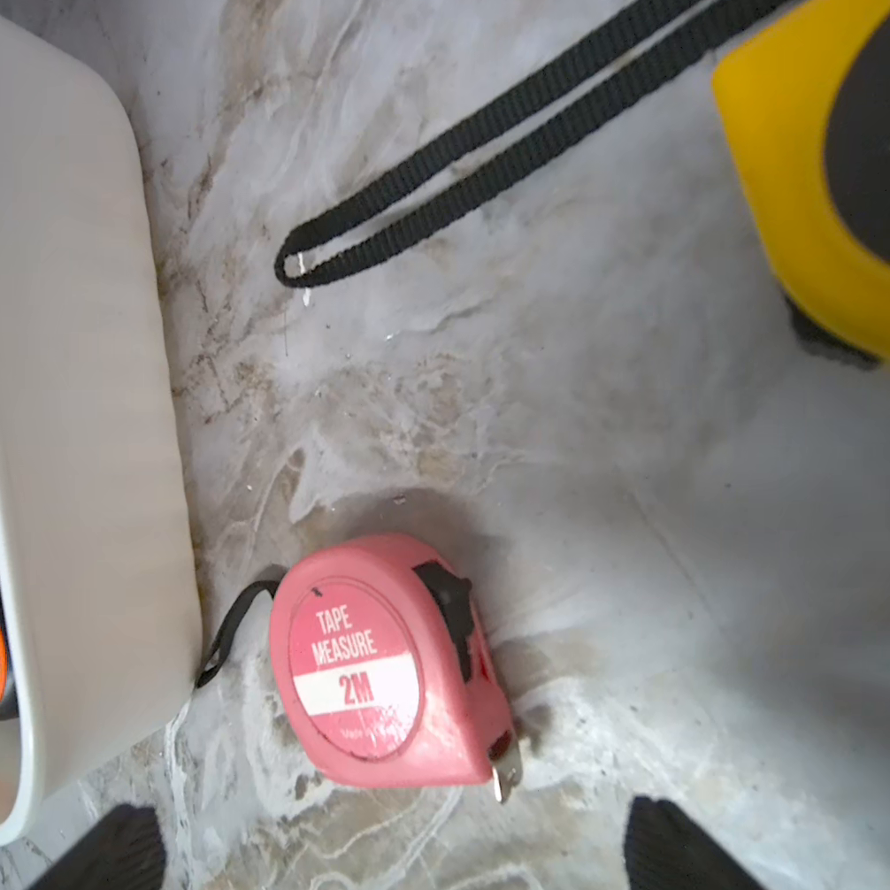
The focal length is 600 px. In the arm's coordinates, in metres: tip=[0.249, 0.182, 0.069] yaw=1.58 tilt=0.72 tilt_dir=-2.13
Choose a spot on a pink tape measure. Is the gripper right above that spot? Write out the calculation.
Pink tape measure: pixel (367, 664)
Where the gripper would land: (543, 704)
Gap right in the picture ≈ -0.036 m
Gap up in the picture ≈ 0.007 m
Picture right, in the arm's axes = (cos(yaw), sin(yaw)) = (cos(1.58), sin(1.58)) = (-0.009, 1.000)
Picture up, in the arm's axes = (-sin(yaw), cos(yaw)) = (-1.000, -0.009)
Move = gap right × picture right + gap up × picture up = -0.036 × (-0.009, 1.000) + 0.007 × (-1.000, -0.009) = (-0.007, -0.036) m
Target = tip + move = (0.249, 0.182) + (-0.007, -0.036) = (0.242, 0.146) m
Distance to move = √((-0.007)² + (-0.036)²) = 0.037 m
Lined up (within 0.02 m)? 0.037 ≥ 0.02, so no
